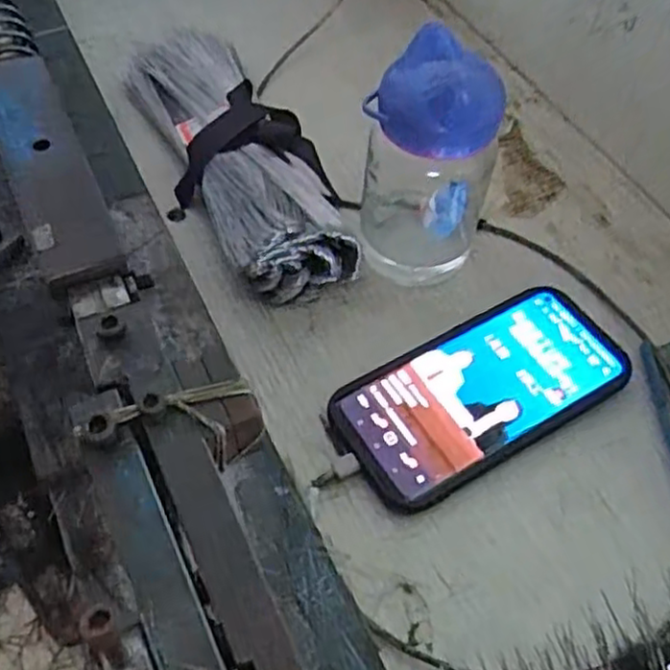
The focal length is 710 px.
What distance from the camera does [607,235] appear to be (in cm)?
46.9

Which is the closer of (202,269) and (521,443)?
(521,443)

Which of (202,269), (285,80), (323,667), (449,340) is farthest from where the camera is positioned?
(285,80)

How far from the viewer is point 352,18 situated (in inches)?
23.36

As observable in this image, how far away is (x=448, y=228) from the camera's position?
0.441 metres

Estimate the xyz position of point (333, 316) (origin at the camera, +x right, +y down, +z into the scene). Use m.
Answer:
(-0.001, -0.011, 0.433)

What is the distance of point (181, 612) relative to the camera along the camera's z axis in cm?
18.6

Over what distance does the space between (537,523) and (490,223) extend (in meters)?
0.204

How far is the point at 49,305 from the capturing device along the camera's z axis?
368 mm

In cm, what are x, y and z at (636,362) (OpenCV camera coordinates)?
(17.2, 1.6, 40.6)

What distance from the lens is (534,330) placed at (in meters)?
0.414

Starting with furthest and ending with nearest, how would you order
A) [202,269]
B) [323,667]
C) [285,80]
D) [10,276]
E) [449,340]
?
1. [285,80]
2. [202,269]
3. [449,340]
4. [10,276]
5. [323,667]

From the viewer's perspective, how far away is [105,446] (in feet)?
0.691

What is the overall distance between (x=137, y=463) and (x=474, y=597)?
0.666ft

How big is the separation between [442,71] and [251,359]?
18.6cm

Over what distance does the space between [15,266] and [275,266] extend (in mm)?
140

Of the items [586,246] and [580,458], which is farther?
[586,246]

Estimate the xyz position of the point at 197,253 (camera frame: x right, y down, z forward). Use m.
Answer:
(-0.089, -0.052, 0.460)

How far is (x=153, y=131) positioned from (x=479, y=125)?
292 millimetres

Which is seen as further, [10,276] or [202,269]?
[202,269]

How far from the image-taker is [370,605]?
0.336m

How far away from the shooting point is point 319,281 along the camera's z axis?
43.6cm
